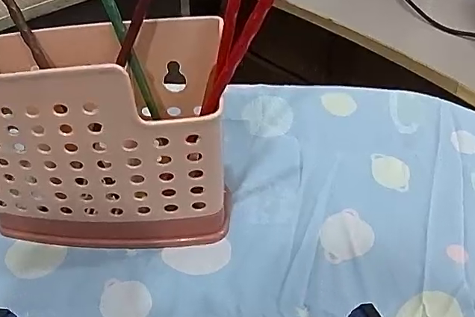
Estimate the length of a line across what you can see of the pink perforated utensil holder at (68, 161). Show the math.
Physical span ≈ 16.0 cm
Edges: (75, 26), (89, 245)
Span in the image = √((89 − 75)² + (245 − 26)²) = 219 px
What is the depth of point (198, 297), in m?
0.30
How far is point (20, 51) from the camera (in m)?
0.31
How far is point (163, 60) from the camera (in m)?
0.30
